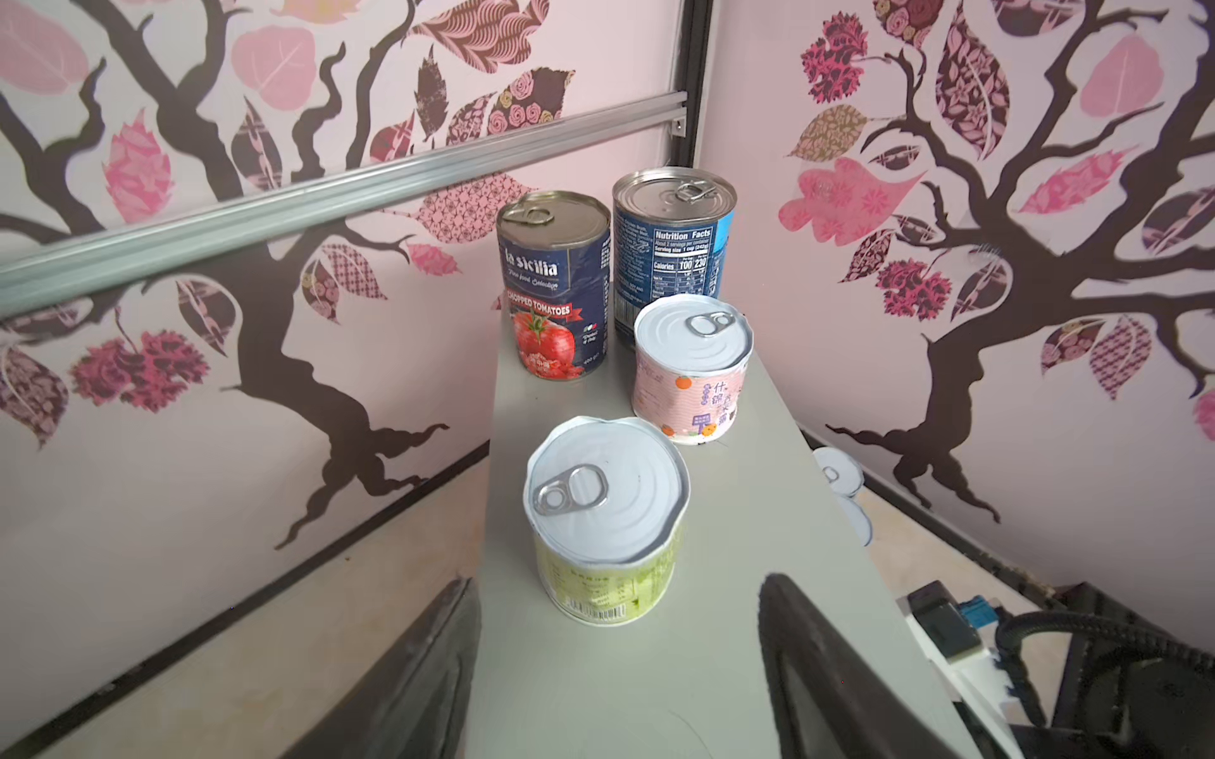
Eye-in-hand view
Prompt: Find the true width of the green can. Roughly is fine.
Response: Approximately 64 mm.

